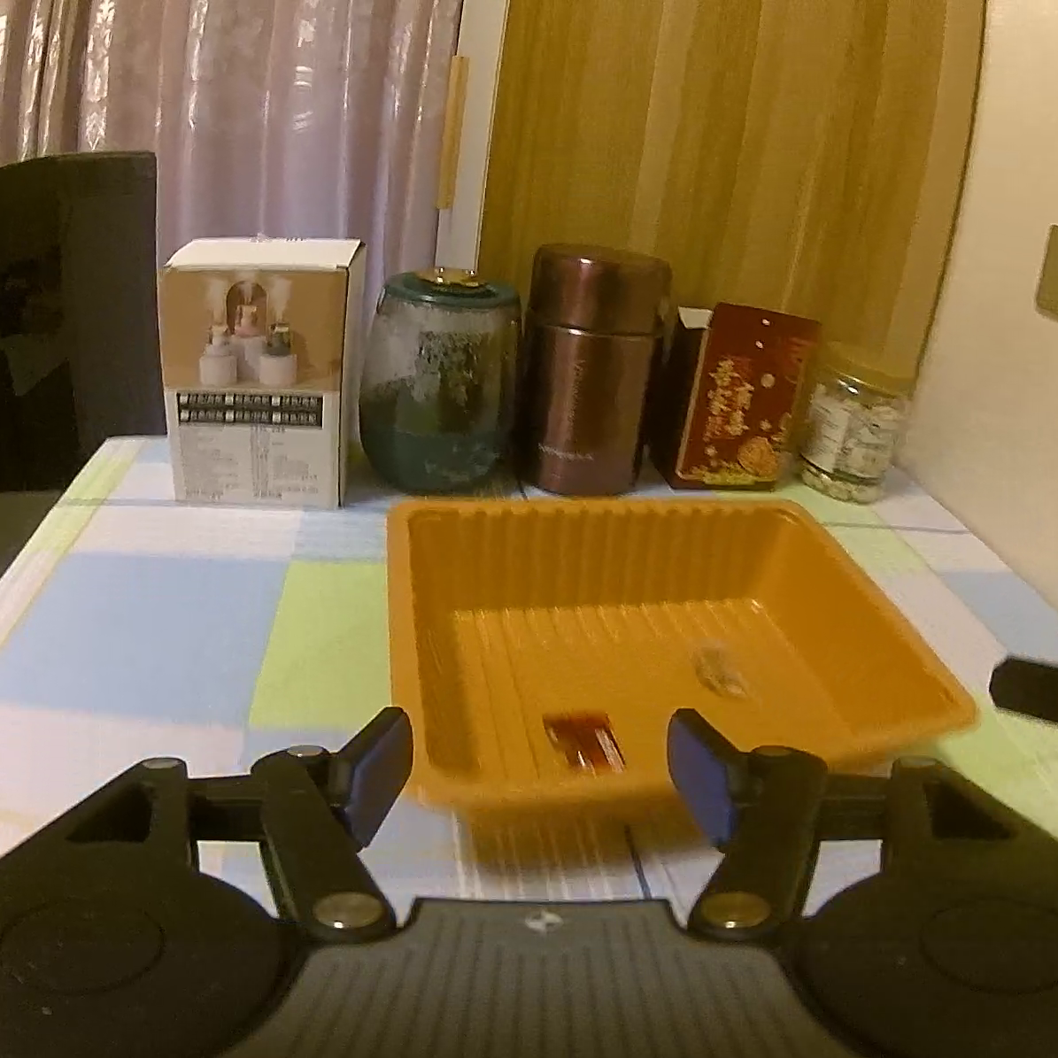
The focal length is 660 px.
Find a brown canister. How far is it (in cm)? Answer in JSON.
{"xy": [596, 317], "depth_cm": 46.8}
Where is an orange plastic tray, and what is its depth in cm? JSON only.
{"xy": [630, 613], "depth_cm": 41.5}
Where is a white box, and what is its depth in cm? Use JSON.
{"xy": [261, 321], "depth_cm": 38.7}
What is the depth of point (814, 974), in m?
0.049
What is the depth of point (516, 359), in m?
0.489
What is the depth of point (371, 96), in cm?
102.2
